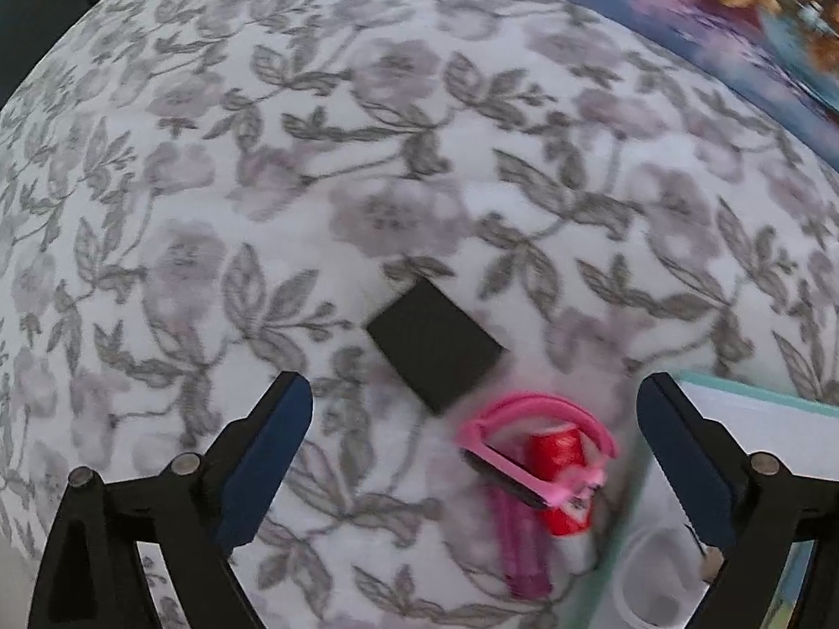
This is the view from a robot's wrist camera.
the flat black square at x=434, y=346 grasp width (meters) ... 0.05
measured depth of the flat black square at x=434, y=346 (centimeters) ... 18
